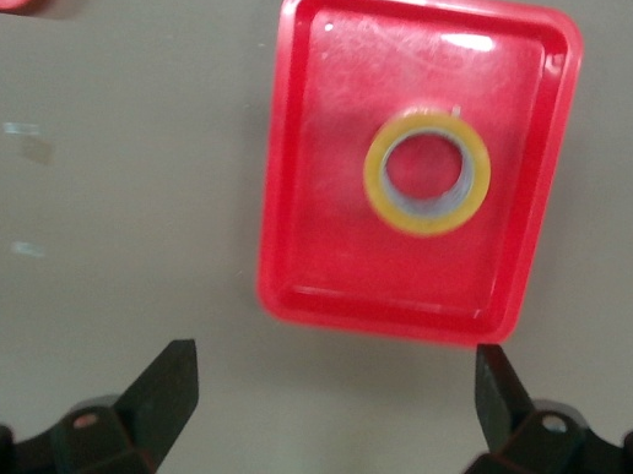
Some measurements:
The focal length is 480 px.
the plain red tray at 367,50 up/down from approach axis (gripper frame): 15 centimeters up
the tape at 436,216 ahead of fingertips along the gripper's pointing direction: 27 centimeters
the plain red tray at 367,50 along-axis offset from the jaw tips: 30 centimeters
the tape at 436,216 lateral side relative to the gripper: right
